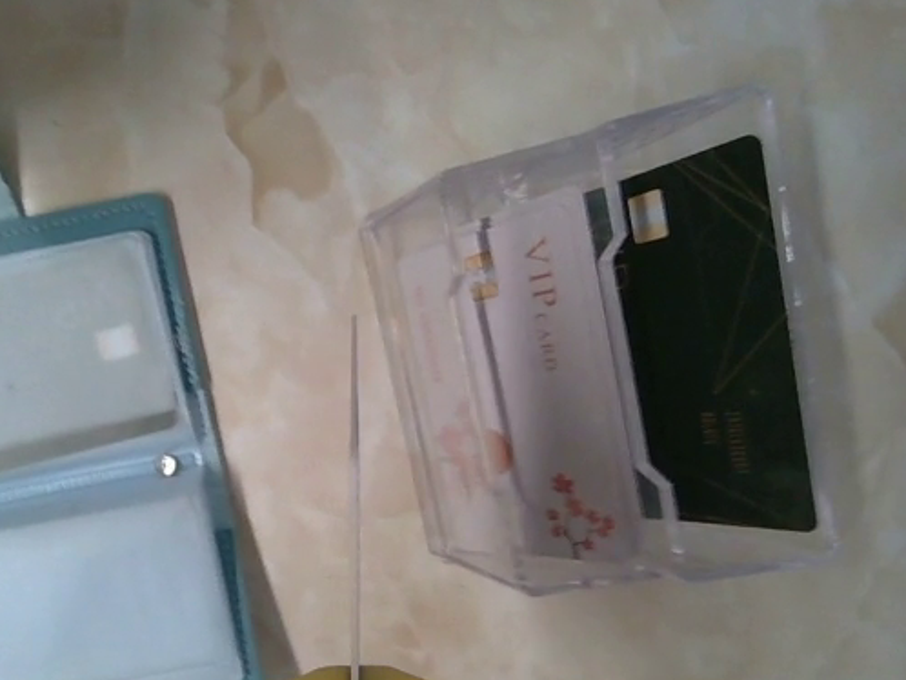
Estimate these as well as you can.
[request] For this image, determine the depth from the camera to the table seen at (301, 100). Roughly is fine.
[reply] 20 centimetres.
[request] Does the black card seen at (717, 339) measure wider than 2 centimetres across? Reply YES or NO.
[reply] YES.
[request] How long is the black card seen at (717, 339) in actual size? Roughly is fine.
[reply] 8 centimetres.
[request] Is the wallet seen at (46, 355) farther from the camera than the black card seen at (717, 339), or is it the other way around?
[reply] The wallet.
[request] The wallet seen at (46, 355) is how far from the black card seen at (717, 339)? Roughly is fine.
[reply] 17 centimetres.
